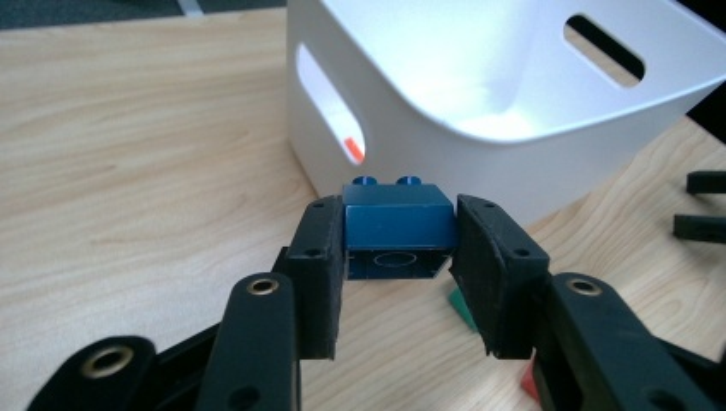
Out of point [365, 74] and point [500, 88], which one is the farther away?
Options: point [500, 88] | point [365, 74]
point [500, 88]
How far does the camera sit from point [161, 38]?
Options: 513 mm | 352 mm
352 mm
How far are point [175, 276] and point [321, 264] from each other?
Options: 193 mm | 368 mm | 101 mm | 703 mm
193 mm
Estimate the true distance between point [500, 88] and point [166, 389].
Options: 103 mm | 204 mm | 52 mm | 405 mm
405 mm
How far away from the viewer does point [321, 264] sit?
Options: 127 mm | 73 mm
73 mm
how far is it point [365, 74] to point [24, 338]
Options: 222 mm | 413 mm
222 mm
